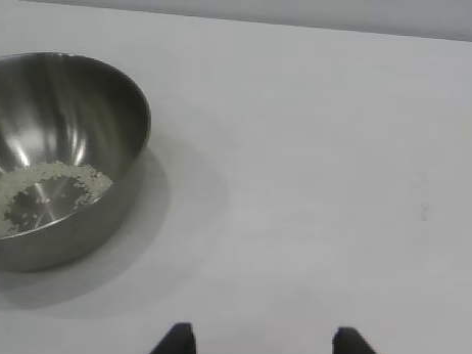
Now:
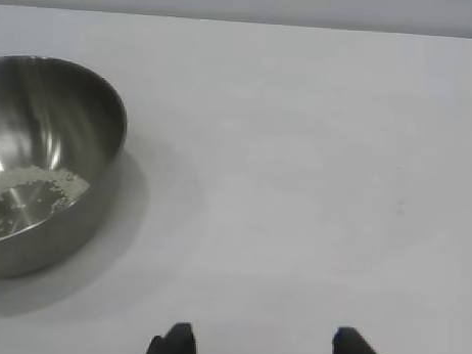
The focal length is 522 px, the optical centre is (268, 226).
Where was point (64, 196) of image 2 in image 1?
[88, 193]
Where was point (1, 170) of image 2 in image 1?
[26, 164]
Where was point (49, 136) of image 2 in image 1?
[74, 132]
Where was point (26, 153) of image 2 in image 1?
[51, 149]
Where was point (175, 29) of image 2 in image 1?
[200, 28]
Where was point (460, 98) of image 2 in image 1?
out of view
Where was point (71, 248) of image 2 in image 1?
[92, 243]
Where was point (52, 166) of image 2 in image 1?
[77, 162]
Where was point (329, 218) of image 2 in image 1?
[349, 221]
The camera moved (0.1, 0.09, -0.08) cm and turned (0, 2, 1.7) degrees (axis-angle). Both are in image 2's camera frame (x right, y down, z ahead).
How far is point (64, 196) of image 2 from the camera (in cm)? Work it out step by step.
Match in image 1: (88, 193)
Lens distortion: small
With the camera's turn undone = (88, 193) rotated by (0, -2, -1.7) degrees = (66, 198)
Parallax in x = 66 - 64 = 2 px, too small to triangulate
Estimated depth ≈ 41.7 cm
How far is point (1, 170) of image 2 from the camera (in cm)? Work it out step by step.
Match in image 1: (26, 164)
Lens distortion: small
With the camera's turn undone = (26, 164) rotated by (0, -2, -1.7) degrees = (2, 171)
Parallax in x = 2 - 1 = 1 px, too small to triangulate
Estimated depth ≈ 42.7 cm
